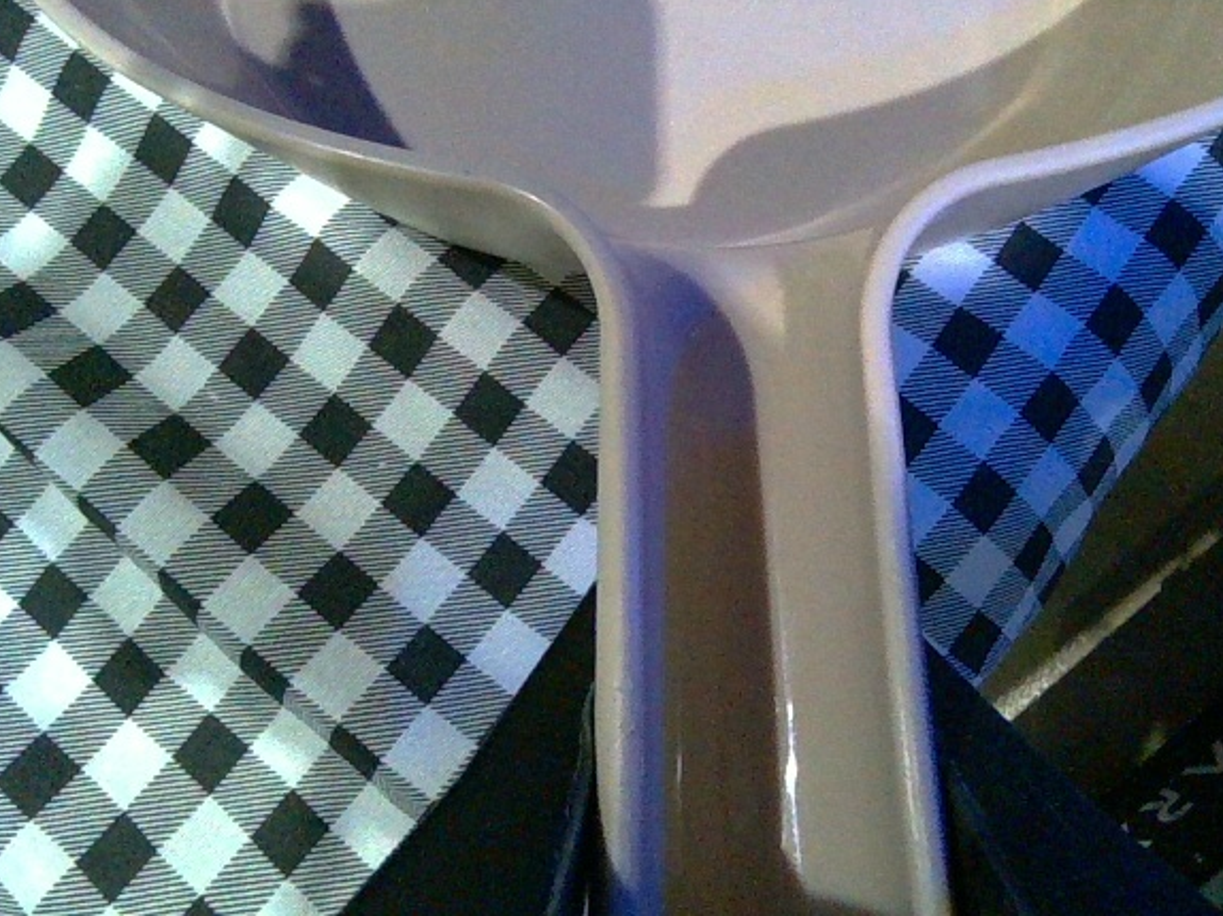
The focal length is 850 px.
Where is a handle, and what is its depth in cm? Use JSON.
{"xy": [768, 787], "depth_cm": 8.1}
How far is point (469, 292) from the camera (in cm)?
15.7
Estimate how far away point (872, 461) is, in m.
0.08
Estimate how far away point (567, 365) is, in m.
0.15
